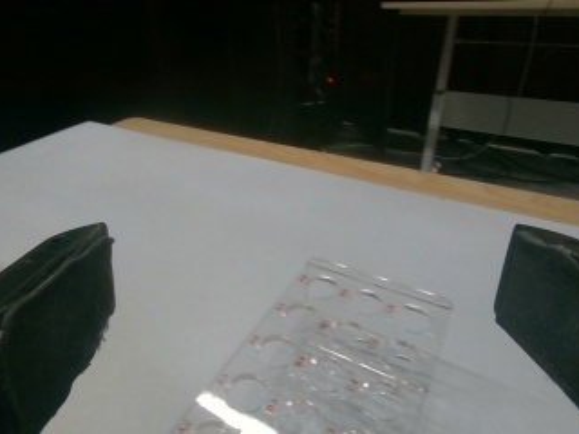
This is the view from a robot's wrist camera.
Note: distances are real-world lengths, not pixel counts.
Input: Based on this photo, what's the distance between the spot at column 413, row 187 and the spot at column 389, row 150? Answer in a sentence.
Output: That's roughly 1651 millimetres.
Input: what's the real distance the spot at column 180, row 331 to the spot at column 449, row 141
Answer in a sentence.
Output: I'd say 2137 millimetres.
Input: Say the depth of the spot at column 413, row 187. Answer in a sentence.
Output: The camera is 489 millimetres from the spot at column 413, row 187.
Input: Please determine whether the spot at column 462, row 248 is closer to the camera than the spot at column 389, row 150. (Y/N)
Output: Y
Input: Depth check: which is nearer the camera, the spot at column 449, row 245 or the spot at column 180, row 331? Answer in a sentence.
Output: The spot at column 180, row 331 is the nearer one.
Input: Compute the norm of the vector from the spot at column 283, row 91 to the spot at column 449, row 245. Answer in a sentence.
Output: My estimate is 1378 millimetres.
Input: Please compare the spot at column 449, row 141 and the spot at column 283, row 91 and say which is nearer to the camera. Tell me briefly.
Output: the spot at column 283, row 91
